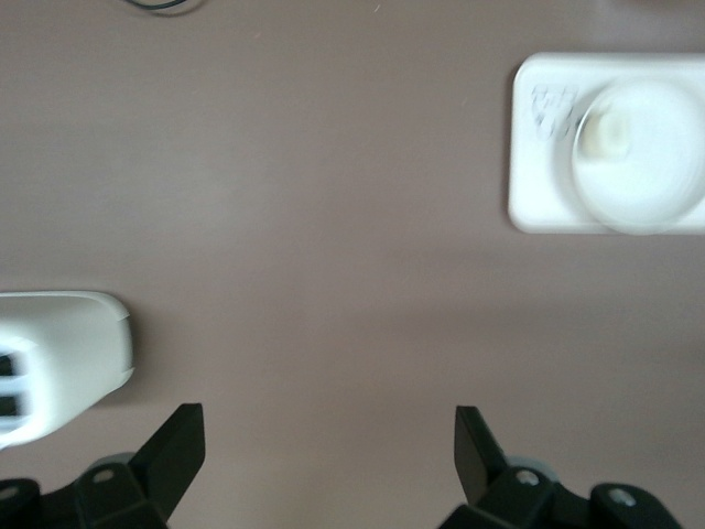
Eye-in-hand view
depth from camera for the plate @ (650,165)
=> About 0.572 m
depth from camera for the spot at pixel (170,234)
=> About 0.557 m
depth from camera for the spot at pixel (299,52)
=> About 0.539 m
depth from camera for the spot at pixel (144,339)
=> About 0.572 m
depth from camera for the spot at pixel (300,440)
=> About 0.596 m
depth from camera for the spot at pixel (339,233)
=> About 0.566 m
